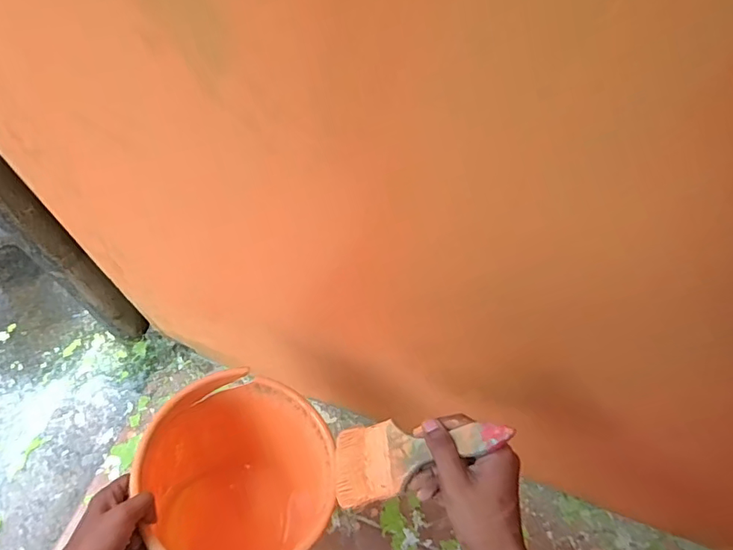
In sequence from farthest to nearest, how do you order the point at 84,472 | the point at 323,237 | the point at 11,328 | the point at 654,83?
the point at 11,328, the point at 84,472, the point at 323,237, the point at 654,83

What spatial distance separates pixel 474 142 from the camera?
0.56m

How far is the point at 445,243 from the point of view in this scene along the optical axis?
2.060 ft

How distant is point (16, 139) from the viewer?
0.50 meters

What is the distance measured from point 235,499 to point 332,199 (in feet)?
1.68

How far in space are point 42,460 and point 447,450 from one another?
40.65 inches

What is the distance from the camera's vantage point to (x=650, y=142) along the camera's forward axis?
15.72 inches

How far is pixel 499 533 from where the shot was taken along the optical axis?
412mm

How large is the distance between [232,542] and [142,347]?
530 mm

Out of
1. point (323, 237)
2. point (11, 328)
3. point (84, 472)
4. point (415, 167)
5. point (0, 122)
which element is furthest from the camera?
point (11, 328)

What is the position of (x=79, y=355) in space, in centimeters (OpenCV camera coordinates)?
(-77.6, 21.5, 131.0)

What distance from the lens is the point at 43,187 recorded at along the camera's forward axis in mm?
589

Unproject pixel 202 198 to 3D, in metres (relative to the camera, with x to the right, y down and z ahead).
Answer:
(-0.224, -0.105, 0.657)

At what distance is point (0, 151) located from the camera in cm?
54.3

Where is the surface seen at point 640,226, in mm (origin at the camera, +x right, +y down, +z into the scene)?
(241, -44, 443)

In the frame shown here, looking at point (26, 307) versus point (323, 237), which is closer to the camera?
point (323, 237)

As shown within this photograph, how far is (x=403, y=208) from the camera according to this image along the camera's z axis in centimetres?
63.4

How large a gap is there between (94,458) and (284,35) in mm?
945

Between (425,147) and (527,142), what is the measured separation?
0.418 ft

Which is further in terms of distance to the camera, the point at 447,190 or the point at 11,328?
the point at 11,328

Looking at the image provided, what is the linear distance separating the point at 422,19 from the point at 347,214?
0.836ft

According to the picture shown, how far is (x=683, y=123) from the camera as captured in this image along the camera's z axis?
1.188ft

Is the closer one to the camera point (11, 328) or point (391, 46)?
point (391, 46)
